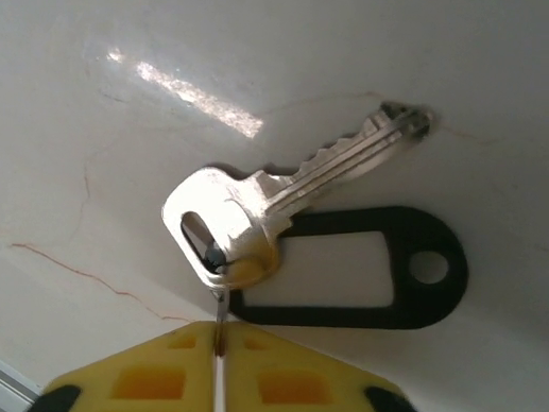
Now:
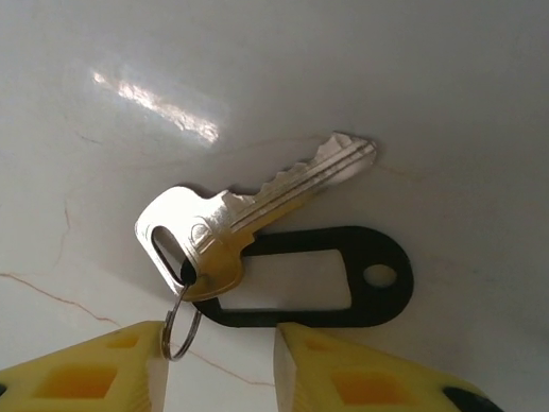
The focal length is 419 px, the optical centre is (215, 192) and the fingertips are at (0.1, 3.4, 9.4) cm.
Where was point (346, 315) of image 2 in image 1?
[388, 314]
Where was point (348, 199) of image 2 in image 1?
[398, 173]
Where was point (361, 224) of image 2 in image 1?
[411, 204]
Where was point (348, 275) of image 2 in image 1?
[392, 266]
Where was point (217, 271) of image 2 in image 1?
[250, 258]
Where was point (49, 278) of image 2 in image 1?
[67, 251]
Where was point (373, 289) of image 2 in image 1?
[419, 285]
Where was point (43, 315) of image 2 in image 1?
[60, 289]
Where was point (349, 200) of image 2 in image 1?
[399, 174]
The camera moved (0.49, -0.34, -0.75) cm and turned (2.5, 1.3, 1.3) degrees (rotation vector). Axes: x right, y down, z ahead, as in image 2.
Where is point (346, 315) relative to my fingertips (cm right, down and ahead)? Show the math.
Same point in image 1: (388, 314)
Lens distortion: small
With the camera's turn undone = (388, 314) rotated by (-2.5, -1.3, -1.3) degrees = (382, 329)
Disparity in x = 382 − 346 = 36 px
Pixels from centre = 382 − 215 = 167 px
Depth = (focal length × move right − pixels from centre × move ahead) ÷ disparity = (419 × 0.49 − 167 × (-0.75)) ÷ 36 = (205.31 − (-125.25)) ÷ 36 = 330.56 ÷ 36 = 9.2 cm
Right of the camera = (x − centre x) × depth ÷ focal length = (346 − 215) × 9.2 ÷ 419 = 2.9 cm
Down from the camera = (y − centre y) × depth ÷ focal length = (315 − 192) × 9.2 ÷ 419 = 2.7 cm
From the fingertips = (right, down, depth) − fingertips = (2.9, 2.7, 9.2) − (0.1, 3.4, 9.4) = (2.8, -0.7, -0.2) cm
Would the fingertips close on that exact spot? maybe
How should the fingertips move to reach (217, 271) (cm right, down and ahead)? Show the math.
Same point in image 1: (250, 258)
Lens distortion: small
With the camera's turn undone = (250, 258) rotated by (-2.5, -1.3, -1.3) degrees = (242, 276)
Disparity in x = 242 − 217 = 25 px
Pixels from centre = 242 − 215 = 27 px
Depth = (focal length × move right − pixels from centre × move ahead) ÷ disparity = (419 × 0.49 − 27 × (-0.75)) ÷ 25 = (205.31 − (-20.25)) ÷ 25 = 225.56 ÷ 25 = 9.0 cm
Right of the camera = (x − centre x) × depth ÷ focal length = (217 − 215) × 9.0 ÷ 419 = 0.0 cm
Down from the camera = (y − centre y) × depth ÷ focal length = (271 − 192) × 9.0 ÷ 419 = 1.7 cm
From the fingertips = (right, down, depth) − fingertips = (0.0, 1.7, 9.0) − (0.1, 3.4, 9.4) = (-0.1, -1.7, -0.4) cm
Would the fingertips close on that exact spot? maybe
